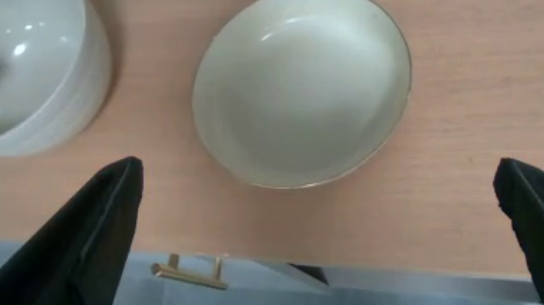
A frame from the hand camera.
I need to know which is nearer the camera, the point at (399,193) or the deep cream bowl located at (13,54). the point at (399,193)
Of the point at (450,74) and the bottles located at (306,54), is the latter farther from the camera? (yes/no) can't see any bottles
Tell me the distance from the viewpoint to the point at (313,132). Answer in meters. 0.328 m
